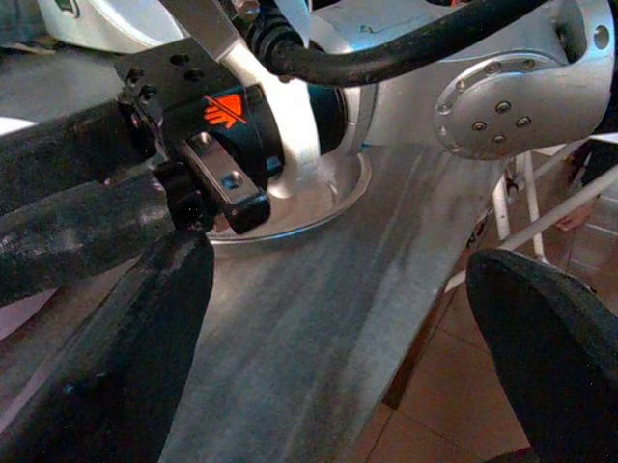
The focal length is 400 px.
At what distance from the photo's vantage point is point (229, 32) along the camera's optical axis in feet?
0.36

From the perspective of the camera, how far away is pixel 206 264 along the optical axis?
9.2 centimetres

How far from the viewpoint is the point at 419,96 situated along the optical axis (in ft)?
0.48

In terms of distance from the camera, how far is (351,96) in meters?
0.14

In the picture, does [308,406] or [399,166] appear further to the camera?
[399,166]

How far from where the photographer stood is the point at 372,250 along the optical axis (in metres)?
0.23

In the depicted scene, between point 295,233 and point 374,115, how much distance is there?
0.332 feet

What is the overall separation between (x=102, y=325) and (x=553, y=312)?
78 mm

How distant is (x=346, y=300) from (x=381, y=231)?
0.06 m

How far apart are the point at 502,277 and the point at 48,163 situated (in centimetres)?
14.2

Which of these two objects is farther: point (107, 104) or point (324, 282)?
point (324, 282)

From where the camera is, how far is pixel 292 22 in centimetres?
10.2

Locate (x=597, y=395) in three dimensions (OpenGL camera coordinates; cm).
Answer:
(4.5, -2.6, -6.1)

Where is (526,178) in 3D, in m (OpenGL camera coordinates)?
(0.499, 0.123, -0.905)

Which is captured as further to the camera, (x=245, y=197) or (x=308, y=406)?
(x=308, y=406)

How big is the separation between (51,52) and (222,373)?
0.52 metres

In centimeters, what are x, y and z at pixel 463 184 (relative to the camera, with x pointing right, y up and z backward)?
(11.2, 3.5, -29.0)

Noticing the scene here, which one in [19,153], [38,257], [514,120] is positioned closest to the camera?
[38,257]

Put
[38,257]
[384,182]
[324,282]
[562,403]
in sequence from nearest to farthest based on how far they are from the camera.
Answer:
1. [562,403]
2. [38,257]
3. [324,282]
4. [384,182]

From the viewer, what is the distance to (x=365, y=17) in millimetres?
136

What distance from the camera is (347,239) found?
23.4 cm

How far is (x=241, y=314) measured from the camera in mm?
189

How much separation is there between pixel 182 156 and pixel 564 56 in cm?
13.7
